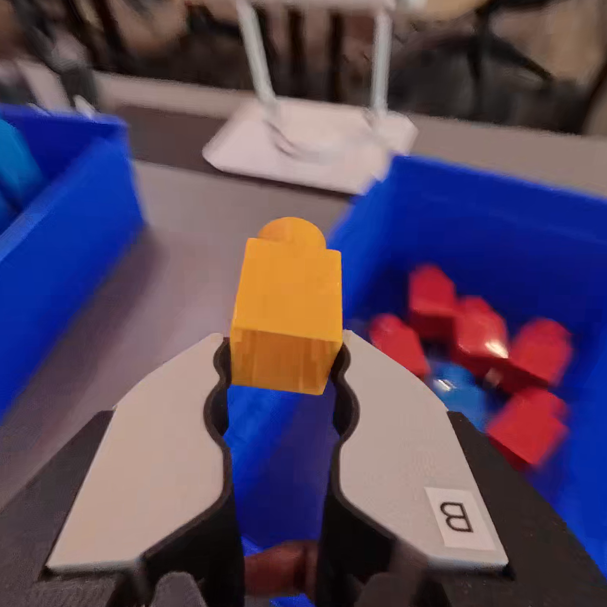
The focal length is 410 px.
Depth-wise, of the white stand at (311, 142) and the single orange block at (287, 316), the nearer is the single orange block.
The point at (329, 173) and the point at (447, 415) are 43.2 cm apart.
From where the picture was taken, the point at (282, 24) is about 284.3 cm away.
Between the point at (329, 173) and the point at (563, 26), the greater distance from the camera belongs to the point at (563, 26).
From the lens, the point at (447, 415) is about 9.1 cm away.
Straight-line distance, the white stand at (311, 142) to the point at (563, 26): 278.4 cm.
